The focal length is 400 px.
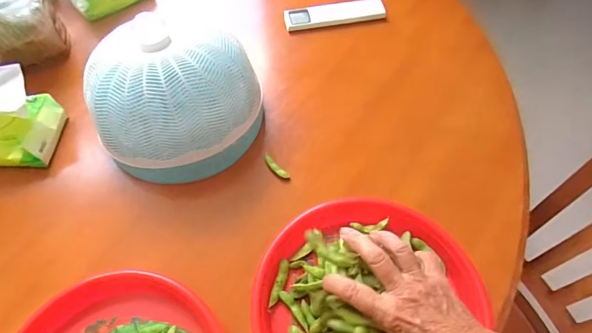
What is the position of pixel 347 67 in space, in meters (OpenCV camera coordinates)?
(0.086, -0.165, 0.673)

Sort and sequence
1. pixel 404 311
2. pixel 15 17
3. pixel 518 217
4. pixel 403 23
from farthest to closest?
1. pixel 403 23
2. pixel 15 17
3. pixel 518 217
4. pixel 404 311

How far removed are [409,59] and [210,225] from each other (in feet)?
1.361

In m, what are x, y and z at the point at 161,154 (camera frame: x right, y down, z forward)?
(-0.173, -0.016, 0.512)

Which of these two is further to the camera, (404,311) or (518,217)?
(518,217)

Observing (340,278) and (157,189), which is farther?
(157,189)

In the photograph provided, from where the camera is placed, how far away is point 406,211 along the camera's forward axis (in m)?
0.515

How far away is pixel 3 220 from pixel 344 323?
483mm

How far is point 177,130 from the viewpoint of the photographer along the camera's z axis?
0.504 m

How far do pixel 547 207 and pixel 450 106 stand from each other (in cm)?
23.7

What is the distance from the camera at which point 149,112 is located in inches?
18.99

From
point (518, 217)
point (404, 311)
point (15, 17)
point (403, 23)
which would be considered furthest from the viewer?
point (403, 23)

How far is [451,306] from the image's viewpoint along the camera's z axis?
0.373 metres

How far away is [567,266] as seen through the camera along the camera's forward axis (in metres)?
0.682

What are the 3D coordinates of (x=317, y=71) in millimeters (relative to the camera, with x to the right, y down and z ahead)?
(35, -157, 668)

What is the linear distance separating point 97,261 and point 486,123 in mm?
580

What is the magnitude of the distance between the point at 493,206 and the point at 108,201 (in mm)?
532

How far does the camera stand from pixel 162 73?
18.61 inches

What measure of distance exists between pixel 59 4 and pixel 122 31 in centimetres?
38.8

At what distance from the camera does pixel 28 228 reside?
0.542 meters

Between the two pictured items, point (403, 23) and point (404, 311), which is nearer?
point (404, 311)

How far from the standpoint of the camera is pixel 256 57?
2.190ft

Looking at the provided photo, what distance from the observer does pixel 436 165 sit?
1.918 ft
